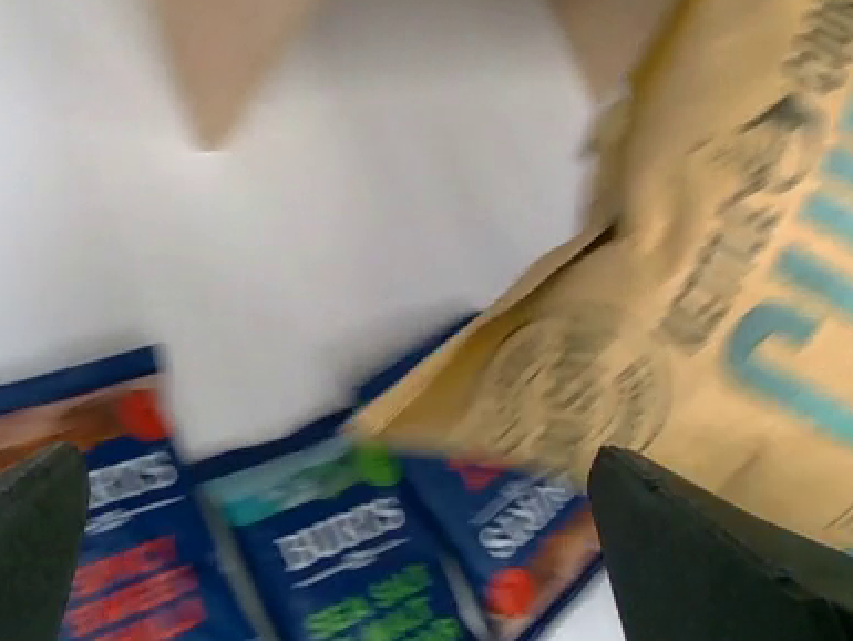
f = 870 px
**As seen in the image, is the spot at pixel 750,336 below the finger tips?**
No.

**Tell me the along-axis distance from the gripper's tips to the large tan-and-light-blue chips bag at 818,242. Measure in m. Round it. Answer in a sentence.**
In the pointing direction, the distance still to close between the jaws and the large tan-and-light-blue chips bag at 818,242 is 0.07 meters.

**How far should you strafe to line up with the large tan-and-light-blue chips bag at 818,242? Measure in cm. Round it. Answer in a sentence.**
Relative to the jaws, the side-to-side position of the large tan-and-light-blue chips bag at 818,242 is 11 centimeters to the right.

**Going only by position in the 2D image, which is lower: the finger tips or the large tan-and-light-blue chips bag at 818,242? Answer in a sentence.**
In the 2D image, the finger tips appear lower than the large tan-and-light-blue chips bag at 818,242.

